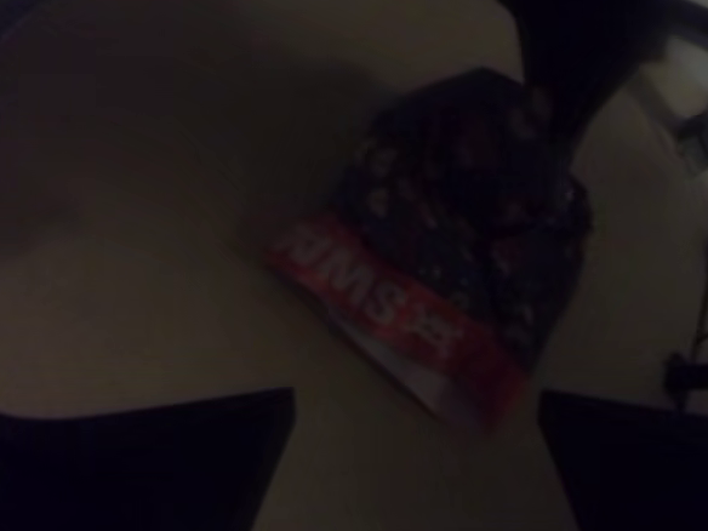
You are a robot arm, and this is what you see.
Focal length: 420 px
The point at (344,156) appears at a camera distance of 29.5 cm.
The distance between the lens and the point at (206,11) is 29.8 cm.
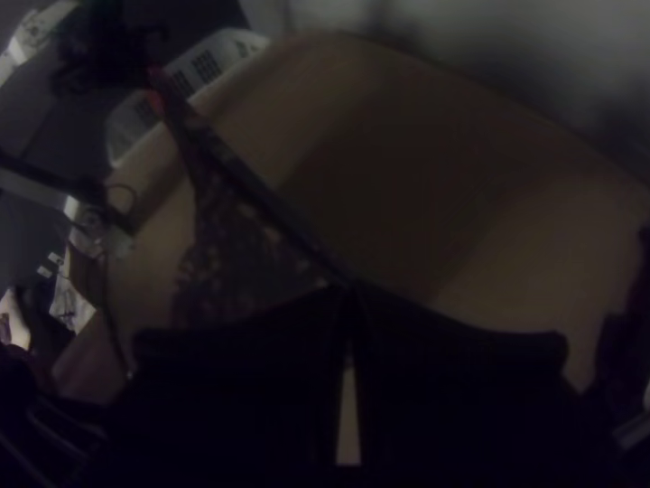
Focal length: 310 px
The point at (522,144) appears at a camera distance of 37.3 cm.
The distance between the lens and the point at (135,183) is 59.4 cm.
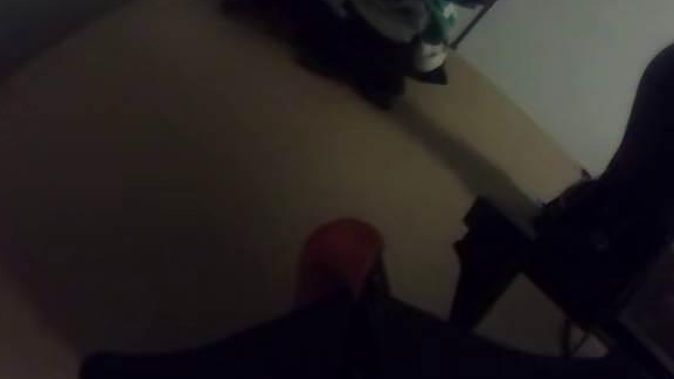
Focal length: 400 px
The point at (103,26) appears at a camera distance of 41.7 cm.
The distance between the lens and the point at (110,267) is 30.4 cm.
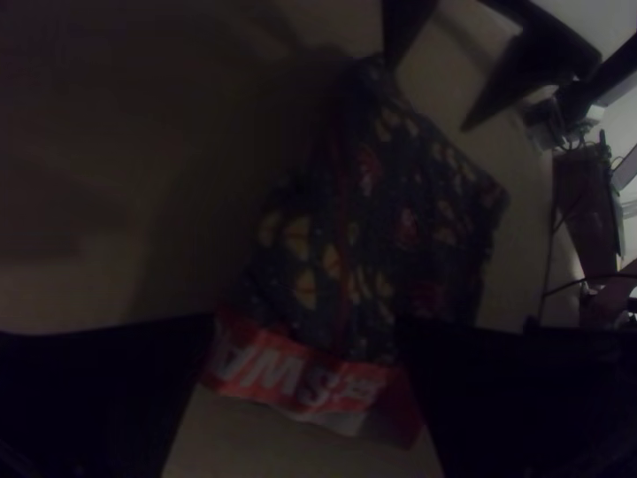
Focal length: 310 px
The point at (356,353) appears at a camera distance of 16.5 cm.
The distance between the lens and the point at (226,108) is 18.8 cm.
